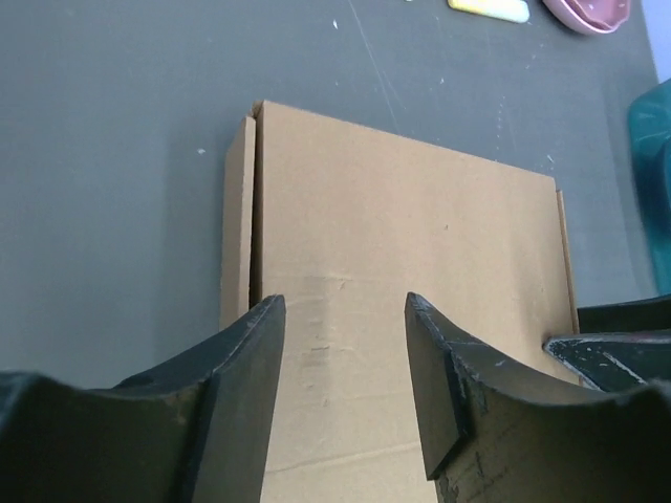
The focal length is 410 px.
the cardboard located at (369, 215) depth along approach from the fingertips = 85 millimetres
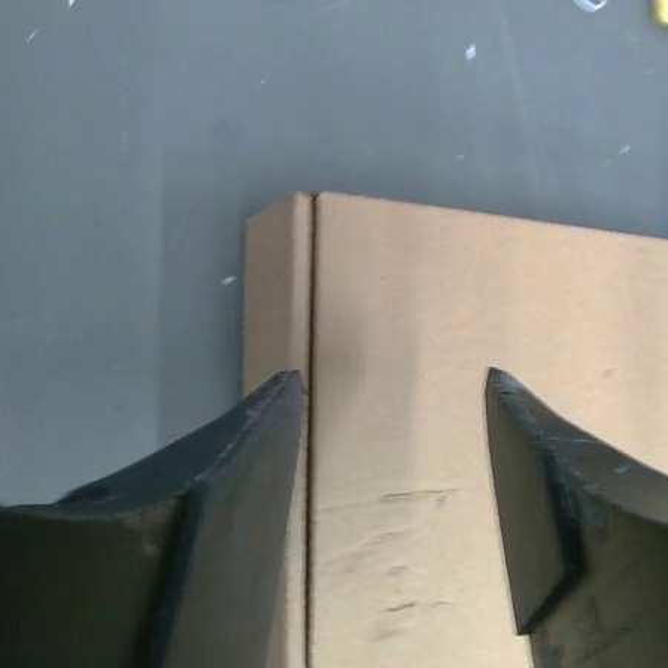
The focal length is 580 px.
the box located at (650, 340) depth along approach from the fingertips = 65 millimetres
